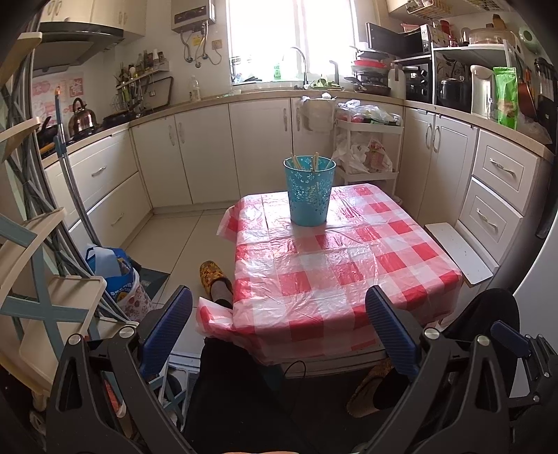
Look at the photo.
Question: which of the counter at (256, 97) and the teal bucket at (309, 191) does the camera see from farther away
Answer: The farther one is the counter.

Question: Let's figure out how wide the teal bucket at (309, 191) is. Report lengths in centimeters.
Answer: Around 10.9 cm, I'd say.

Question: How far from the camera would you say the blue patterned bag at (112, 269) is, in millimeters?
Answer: I'd say 584 mm.

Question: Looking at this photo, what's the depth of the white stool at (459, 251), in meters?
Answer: Roughly 0.644 m from the viewpoint.

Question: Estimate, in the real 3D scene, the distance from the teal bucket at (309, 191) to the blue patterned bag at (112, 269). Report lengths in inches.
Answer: Approximately 27.8 in.

